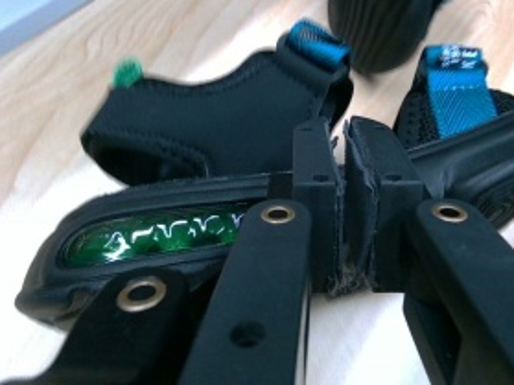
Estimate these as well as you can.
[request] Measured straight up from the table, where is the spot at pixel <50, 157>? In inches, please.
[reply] 0.0 inches
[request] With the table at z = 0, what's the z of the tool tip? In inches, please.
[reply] 3.2 inches
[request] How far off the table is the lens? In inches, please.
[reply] 6.7 inches
